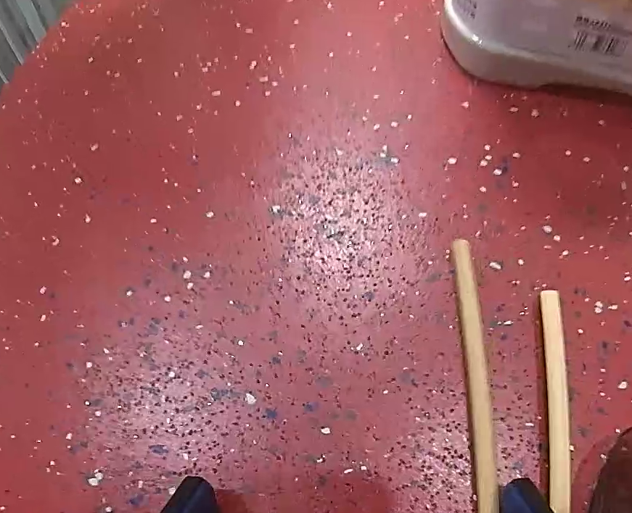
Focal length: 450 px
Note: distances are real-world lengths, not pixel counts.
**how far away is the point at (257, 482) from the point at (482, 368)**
A straight line from the point at (482, 368) to the point at (257, 482) would be 7.6 cm long.

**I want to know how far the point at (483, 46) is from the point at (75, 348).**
Measured in 3D, the distance from the point at (483, 46) to the point at (75, 348) is 21.5 cm.

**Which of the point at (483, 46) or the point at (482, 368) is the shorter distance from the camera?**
Comparing the point at (483, 46) with the point at (482, 368), the nearer to the camera is the point at (482, 368).

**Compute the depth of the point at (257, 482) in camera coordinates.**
From the viewpoint of this photo, the point at (257, 482) is 11.5 cm away.

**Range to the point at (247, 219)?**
In this image, the depth of the point at (247, 219) is roughly 16.4 cm.

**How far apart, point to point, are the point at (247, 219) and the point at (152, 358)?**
Measured point to point, the point at (247, 219) and the point at (152, 358) are 6.0 cm apart.

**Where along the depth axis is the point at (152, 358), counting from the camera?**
The point at (152, 358) appears at a camera distance of 13.8 cm.

